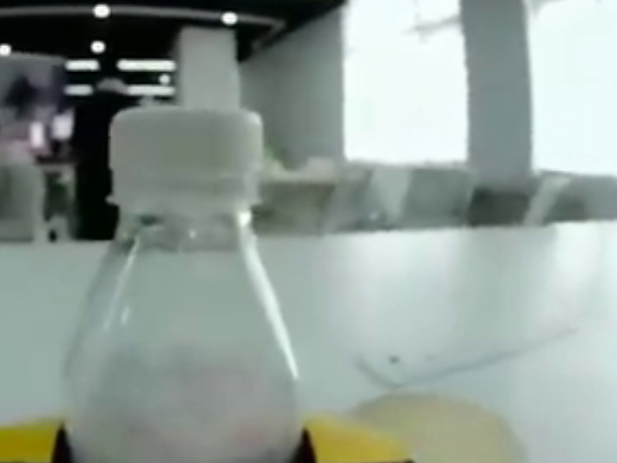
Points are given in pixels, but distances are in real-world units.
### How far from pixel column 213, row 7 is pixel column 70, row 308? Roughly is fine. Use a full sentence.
The distance separating pixel column 70, row 308 and pixel column 213, row 7 is roughly 5.22 m.

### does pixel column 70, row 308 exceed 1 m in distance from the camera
no

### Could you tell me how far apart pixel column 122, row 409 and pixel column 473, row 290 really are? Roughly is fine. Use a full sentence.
The segment joining pixel column 122, row 409 and pixel column 473, row 290 has a length of 0.59 m.

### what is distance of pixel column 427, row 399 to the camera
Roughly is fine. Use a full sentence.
The range from the camera to pixel column 427, row 399 is 0.17 m.

